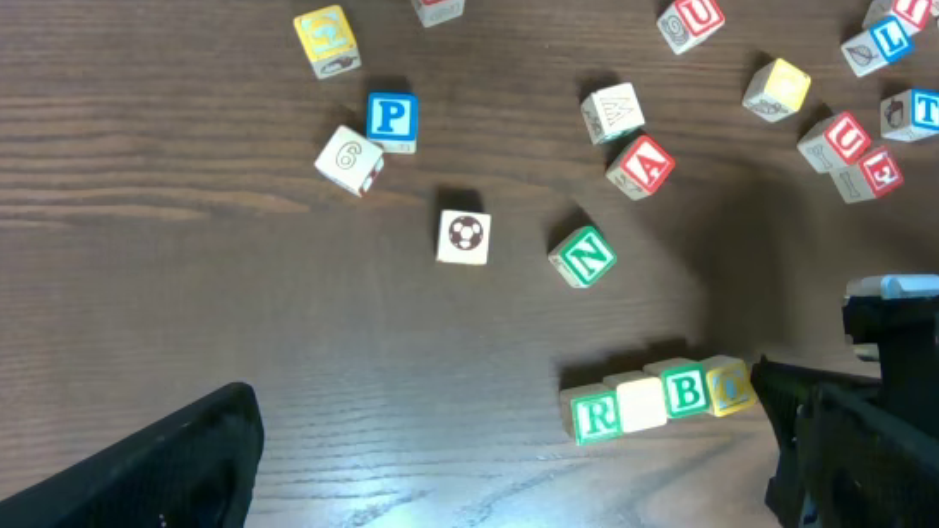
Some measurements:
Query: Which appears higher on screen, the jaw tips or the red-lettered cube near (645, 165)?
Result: the red-lettered cube near (645, 165)
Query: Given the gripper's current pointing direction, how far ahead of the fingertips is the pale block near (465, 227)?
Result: 23.2 centimetres
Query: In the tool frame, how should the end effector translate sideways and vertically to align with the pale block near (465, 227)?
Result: left: 3.6 centimetres; down: 8.1 centimetres
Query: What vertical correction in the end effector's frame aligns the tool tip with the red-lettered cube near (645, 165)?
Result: down: 5.7 centimetres
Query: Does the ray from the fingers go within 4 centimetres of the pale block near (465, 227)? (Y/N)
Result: N
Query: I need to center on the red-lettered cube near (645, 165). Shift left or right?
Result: right
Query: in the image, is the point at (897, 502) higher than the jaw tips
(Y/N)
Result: N
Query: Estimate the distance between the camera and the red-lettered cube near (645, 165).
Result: 36.7 centimetres
